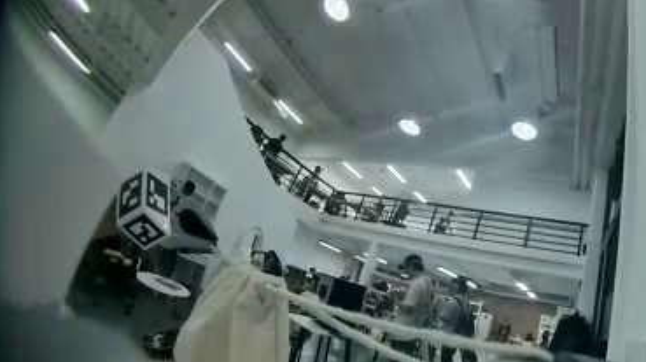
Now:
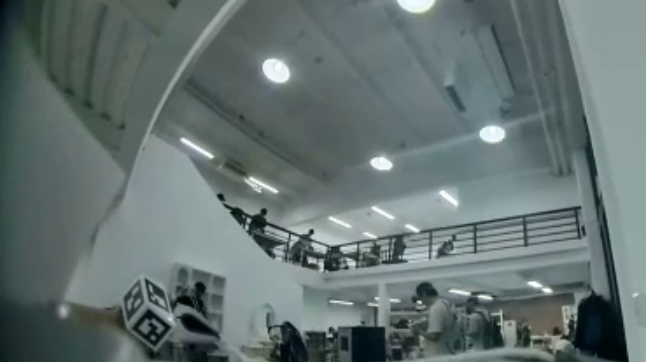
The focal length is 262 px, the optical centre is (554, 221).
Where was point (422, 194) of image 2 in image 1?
[439, 168]
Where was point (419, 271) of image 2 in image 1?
[414, 241]
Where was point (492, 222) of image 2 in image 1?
[499, 215]
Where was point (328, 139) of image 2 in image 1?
[366, 87]
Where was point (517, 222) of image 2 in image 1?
[522, 222]
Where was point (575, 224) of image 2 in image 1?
[577, 240]
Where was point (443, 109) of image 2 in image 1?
[485, 93]
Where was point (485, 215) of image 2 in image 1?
[494, 206]
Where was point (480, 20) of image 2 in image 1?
[546, 19]
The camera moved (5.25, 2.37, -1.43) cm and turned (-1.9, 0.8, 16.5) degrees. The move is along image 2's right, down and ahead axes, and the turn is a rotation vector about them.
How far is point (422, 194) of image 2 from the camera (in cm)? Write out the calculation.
Same point in image 1: (439, 168)
Lens distortion: too large to triangulate
Depth ≈ 792.4 cm
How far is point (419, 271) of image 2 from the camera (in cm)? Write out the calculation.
Same point in image 1: (414, 241)
Lens distortion: too large to triangulate
Depth ≈ 659.1 cm
